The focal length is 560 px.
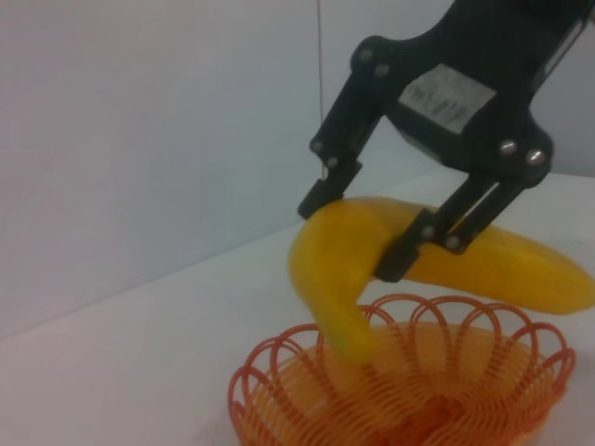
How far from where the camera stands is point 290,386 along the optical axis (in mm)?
283

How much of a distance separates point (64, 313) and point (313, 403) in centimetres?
24.5

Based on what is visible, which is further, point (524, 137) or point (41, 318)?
point (41, 318)

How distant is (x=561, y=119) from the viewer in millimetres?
806

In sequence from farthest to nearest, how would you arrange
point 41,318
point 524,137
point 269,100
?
point 269,100
point 41,318
point 524,137

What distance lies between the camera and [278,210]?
0.602m

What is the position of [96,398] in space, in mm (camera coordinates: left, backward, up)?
(117, -342, -103)

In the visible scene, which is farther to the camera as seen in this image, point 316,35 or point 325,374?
point 316,35

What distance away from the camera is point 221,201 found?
53.8 cm

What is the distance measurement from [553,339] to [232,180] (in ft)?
1.008

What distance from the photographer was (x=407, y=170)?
792 mm

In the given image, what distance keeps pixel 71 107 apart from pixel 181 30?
11.7 centimetres

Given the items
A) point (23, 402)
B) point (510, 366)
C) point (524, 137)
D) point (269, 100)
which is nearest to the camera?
point (524, 137)

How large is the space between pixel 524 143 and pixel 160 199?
348 millimetres

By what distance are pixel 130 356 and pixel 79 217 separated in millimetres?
117

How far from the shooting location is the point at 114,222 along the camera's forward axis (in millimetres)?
455

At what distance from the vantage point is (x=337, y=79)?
2.082ft

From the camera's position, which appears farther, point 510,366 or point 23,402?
point 23,402

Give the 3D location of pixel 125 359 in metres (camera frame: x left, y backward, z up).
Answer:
(0.111, -0.382, -0.090)

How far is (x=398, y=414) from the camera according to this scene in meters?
0.278

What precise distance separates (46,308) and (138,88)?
182mm

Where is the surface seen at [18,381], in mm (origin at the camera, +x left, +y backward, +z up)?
(174, -364, -99)

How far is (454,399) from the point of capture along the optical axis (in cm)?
28.0
